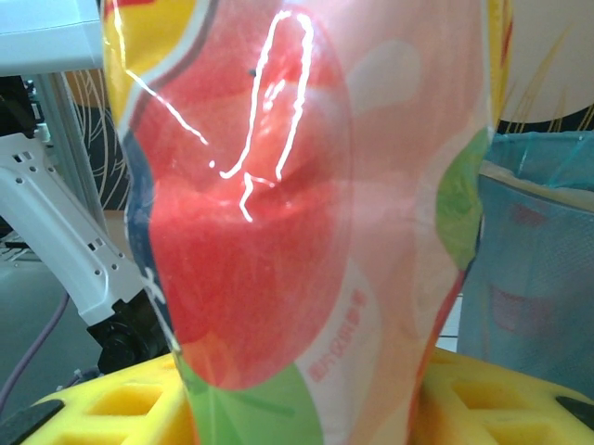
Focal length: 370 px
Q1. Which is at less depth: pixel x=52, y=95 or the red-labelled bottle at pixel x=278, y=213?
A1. The red-labelled bottle at pixel x=278, y=213.

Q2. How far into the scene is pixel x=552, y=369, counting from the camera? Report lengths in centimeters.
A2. About 32.1 cm.

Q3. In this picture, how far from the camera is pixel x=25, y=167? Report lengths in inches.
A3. About 13.4 in.

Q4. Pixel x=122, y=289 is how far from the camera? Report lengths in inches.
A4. About 14.8 in.

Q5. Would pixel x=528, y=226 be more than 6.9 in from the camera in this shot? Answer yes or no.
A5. Yes.

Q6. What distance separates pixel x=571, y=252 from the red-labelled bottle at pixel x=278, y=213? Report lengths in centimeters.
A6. About 30.1 cm.

